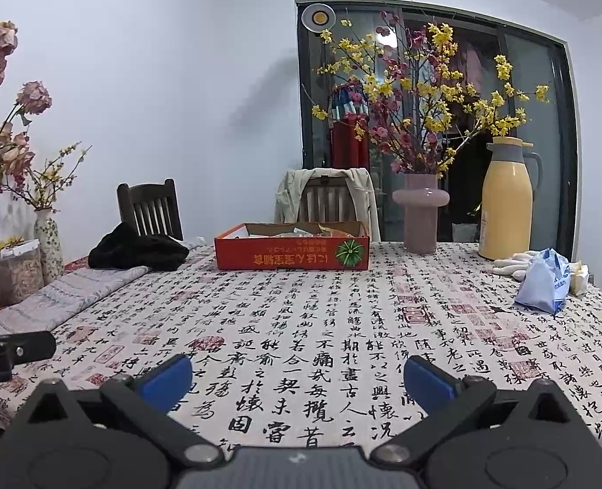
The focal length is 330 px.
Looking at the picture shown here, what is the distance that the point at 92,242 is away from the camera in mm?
946

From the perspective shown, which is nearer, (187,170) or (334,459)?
(334,459)

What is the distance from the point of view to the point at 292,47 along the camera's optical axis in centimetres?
204.5

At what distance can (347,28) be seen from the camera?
2037mm

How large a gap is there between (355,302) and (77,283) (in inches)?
23.05

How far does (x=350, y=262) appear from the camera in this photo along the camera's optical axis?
65.3 centimetres

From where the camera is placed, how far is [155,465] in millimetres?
44

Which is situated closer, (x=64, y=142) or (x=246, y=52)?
(x=64, y=142)

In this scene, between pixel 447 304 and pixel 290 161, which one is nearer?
pixel 447 304

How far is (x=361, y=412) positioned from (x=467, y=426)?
20.8 cm

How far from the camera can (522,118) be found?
56.6 cm

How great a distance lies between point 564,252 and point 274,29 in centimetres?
291.2

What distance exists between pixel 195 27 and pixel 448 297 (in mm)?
2048

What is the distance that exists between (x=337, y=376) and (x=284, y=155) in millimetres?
2016

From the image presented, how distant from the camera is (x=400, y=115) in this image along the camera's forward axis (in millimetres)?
740

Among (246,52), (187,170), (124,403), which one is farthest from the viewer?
(246,52)

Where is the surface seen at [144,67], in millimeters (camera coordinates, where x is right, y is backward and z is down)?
(-693, -1192, -818)

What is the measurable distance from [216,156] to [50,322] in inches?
72.60

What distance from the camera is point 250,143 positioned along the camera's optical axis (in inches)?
83.54

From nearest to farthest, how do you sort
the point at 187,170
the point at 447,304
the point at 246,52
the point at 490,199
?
the point at 447,304
the point at 490,199
the point at 187,170
the point at 246,52

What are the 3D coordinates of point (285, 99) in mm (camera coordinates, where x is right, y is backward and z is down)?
(-109, -2113, -1011)

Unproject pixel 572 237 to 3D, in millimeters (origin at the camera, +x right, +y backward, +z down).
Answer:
(2337, -2094, -141)

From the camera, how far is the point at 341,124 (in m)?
1.671
